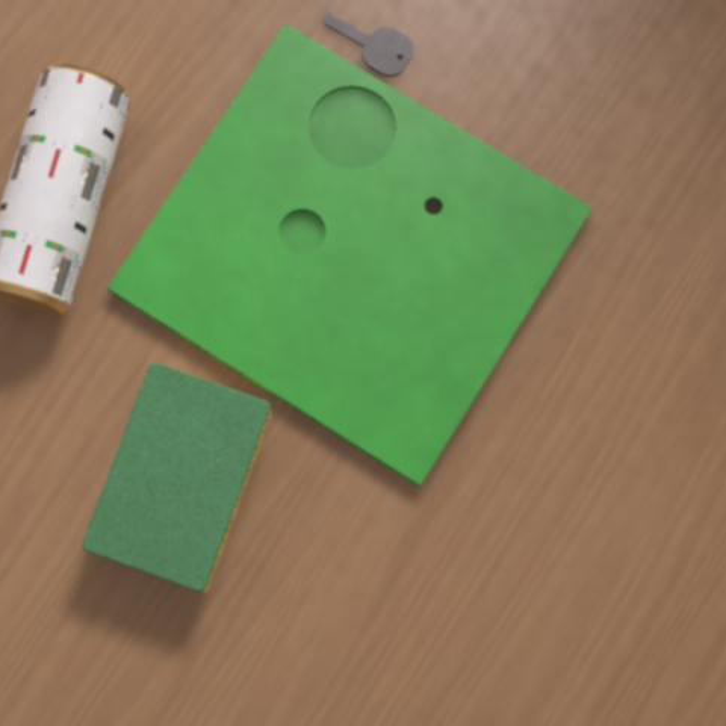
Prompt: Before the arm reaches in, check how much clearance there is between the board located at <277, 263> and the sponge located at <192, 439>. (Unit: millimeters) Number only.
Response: 8

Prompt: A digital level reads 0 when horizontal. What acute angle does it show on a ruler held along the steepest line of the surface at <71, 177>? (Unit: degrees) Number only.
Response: 29

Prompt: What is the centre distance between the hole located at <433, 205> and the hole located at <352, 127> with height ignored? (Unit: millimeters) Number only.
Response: 67

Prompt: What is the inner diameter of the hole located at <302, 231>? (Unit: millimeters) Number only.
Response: 27

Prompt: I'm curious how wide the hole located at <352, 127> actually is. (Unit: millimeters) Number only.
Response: 51

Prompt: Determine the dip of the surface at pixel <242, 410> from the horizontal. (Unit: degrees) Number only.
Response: 0

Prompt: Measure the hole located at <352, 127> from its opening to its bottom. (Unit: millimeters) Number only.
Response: 4

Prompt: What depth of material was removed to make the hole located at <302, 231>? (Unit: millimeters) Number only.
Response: 6

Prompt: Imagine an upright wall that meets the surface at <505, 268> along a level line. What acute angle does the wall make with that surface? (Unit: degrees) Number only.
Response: 90

